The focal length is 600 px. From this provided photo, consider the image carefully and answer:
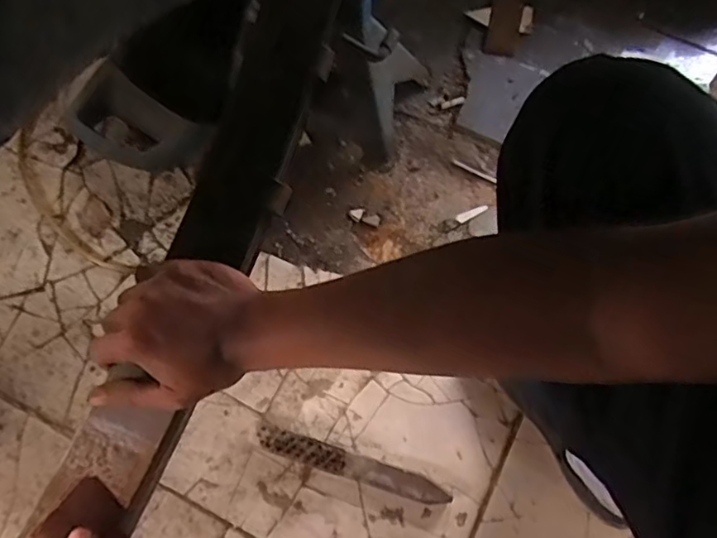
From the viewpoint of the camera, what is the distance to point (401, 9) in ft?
2.748

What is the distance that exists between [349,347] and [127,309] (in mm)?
174

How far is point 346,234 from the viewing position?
0.787 meters

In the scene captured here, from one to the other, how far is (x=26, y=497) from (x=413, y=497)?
1.367 ft

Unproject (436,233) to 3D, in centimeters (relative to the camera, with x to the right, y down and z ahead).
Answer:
(10.3, -4.6, 78.5)

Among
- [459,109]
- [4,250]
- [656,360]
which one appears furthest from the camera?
[459,109]

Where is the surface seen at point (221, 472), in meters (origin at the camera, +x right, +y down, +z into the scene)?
(-0.153, 0.227, 0.675)

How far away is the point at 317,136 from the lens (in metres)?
0.826

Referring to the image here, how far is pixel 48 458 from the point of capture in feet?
2.201

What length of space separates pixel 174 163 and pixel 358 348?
51.4 centimetres

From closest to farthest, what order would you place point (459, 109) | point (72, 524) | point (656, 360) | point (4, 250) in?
point (656, 360) → point (72, 524) → point (4, 250) → point (459, 109)

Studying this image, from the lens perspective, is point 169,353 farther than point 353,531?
No

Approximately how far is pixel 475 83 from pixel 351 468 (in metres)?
0.539

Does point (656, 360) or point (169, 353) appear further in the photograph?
point (169, 353)

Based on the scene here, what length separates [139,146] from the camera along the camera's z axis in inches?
30.93

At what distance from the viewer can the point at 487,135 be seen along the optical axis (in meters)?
0.821

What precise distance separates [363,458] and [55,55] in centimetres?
53.0

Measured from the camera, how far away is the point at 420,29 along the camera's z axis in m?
0.841

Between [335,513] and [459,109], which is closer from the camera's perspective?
[335,513]

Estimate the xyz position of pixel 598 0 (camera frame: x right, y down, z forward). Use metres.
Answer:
(0.358, -0.400, 0.882)

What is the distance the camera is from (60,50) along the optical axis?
0.223 m

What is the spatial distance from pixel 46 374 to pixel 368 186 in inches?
17.83

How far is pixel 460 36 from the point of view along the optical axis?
2.768 feet
